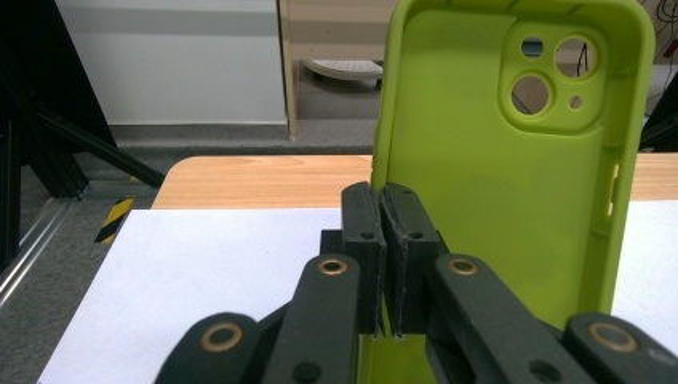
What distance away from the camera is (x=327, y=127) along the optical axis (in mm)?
1515

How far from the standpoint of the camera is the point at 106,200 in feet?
3.937

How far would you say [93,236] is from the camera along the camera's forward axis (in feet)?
3.569

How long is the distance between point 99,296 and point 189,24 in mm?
1141

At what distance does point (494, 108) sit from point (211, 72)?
4.142 ft

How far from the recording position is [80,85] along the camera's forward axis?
99.9cm

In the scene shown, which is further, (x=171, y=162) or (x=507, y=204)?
(x=171, y=162)

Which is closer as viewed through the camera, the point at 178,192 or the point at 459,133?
the point at 459,133

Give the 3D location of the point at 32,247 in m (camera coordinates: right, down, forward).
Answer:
(-0.927, 0.169, 1.039)

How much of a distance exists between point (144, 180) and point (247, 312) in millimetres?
1125

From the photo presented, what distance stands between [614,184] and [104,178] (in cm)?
150.8

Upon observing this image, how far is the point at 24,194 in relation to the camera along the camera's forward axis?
119.5cm

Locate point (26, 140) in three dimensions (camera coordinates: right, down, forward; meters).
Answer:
(-0.933, -0.152, 1.024)

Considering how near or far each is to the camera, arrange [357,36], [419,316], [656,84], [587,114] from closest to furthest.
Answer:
[419,316] < [587,114] < [357,36] < [656,84]

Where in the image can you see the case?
(496, 175)

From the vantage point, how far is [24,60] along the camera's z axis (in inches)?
36.86

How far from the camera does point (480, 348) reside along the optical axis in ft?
0.172

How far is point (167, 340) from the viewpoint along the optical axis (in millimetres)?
199
